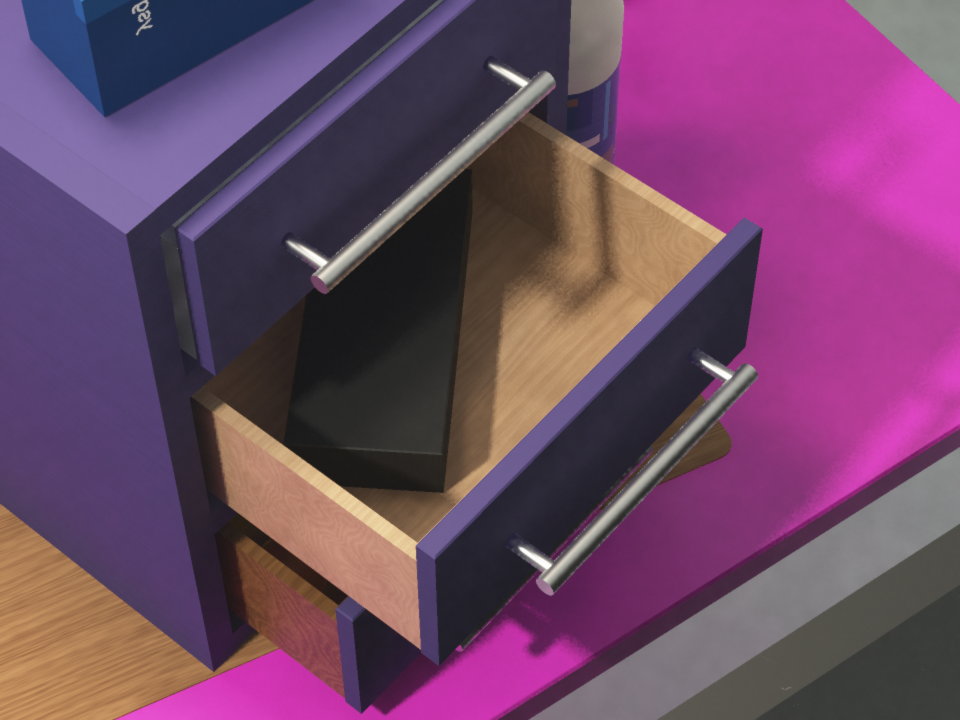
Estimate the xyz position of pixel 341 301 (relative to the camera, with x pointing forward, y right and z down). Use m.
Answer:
(1.251, -0.074, -0.031)

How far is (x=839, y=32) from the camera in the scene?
162.1cm

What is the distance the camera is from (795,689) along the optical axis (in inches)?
33.11

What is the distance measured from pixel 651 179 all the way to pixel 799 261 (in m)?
0.115

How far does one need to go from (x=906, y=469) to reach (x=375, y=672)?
1.198ft

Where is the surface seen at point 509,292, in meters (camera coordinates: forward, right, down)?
(1.301, 0.016, -0.038)

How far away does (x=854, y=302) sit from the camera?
1482 mm

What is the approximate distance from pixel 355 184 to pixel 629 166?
457mm

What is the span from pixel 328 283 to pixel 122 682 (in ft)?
1.157

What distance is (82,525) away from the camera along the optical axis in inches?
51.71

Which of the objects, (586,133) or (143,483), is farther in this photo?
(586,133)

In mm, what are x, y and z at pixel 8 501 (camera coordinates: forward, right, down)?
(1379, -279, 84)

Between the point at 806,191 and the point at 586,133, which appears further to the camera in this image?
the point at 806,191

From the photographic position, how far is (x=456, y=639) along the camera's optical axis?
1163mm

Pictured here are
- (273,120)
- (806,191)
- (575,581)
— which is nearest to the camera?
(273,120)

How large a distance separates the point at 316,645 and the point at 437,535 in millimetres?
209

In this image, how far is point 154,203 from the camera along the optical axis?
1.019 m

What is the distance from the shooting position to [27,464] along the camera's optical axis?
1.309 metres

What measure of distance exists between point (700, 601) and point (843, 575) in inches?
37.24

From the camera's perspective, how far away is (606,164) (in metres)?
1.247

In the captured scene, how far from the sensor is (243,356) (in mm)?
1276

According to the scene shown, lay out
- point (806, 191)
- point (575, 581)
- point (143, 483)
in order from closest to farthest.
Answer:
point (143, 483) < point (575, 581) < point (806, 191)
